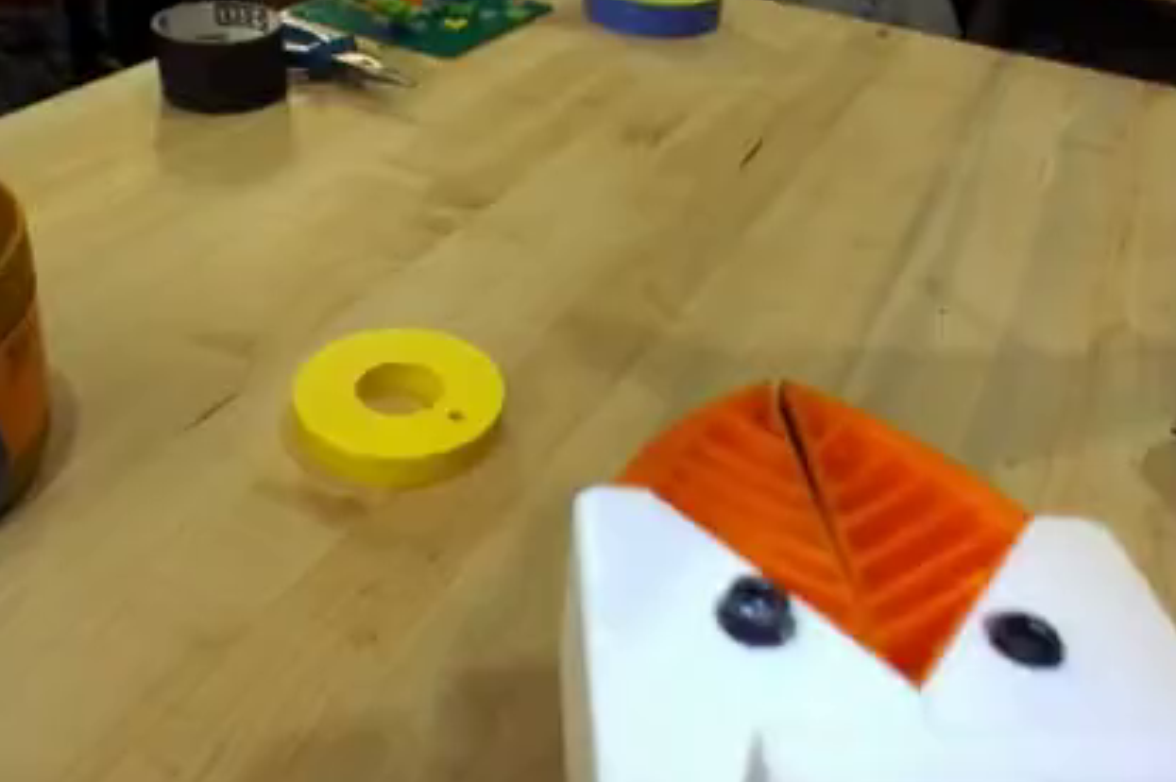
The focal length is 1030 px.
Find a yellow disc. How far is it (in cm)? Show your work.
Position in the image: (400, 389)
Edges: (296, 408), (500, 408)
Span in the image = 500 - 296 = 204 px
True span ≈ 8.3 cm
Depth = focal length × true span / span in the image = 1030 × 8.3 / 204 = 41.9 cm
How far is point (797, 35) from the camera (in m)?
0.883
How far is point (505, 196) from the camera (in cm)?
61.3
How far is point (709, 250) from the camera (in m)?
0.573
